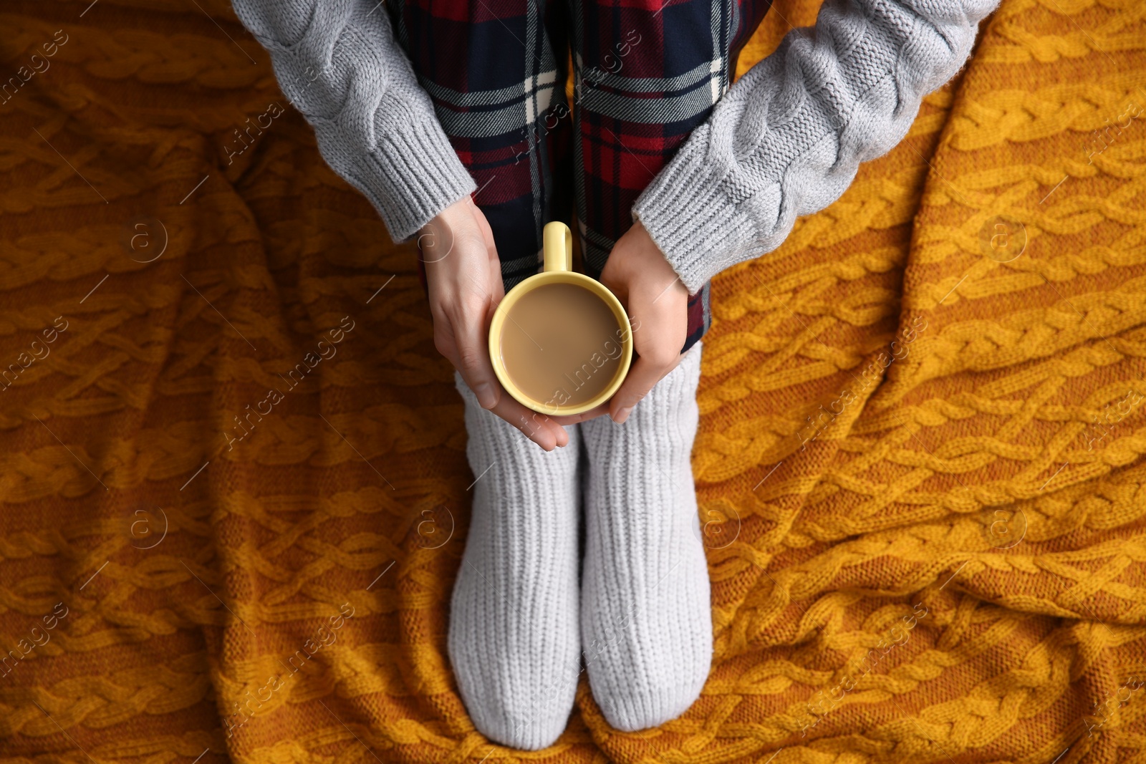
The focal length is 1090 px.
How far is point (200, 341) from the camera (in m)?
0.95
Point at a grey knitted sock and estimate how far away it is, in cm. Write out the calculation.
Location: (645, 559)
Edges: (642, 727), (697, 343)
Apparent size = √((697 − 642)² + (727 − 343)²) = 388 px
Real size ≈ 30.1 cm
Depth = focal length × real size ÷ apparent size = 1090 × 30.1 ÷ 388 = 84.6 cm
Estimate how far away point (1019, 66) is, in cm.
96.6
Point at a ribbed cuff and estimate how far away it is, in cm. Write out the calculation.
Location: (693, 215)
Edges: (682, 147), (708, 281)
Apparent size = √((708 − 682)² + (281 − 147)²) = 136 px
Real size ≈ 8.4 cm
Depth = focal length × real size ÷ apparent size = 1090 × 8.4 ÷ 136 = 67.3 cm
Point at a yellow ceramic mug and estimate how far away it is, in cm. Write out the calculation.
Location: (559, 276)
Edges: (556, 221), (561, 414)
Apparent size = √((561 − 556)² + (414 − 221)²) = 193 px
Real size ≈ 11.7 cm
Depth = focal length × real size ÷ apparent size = 1090 × 11.7 ÷ 193 = 66.1 cm
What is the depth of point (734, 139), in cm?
67.4
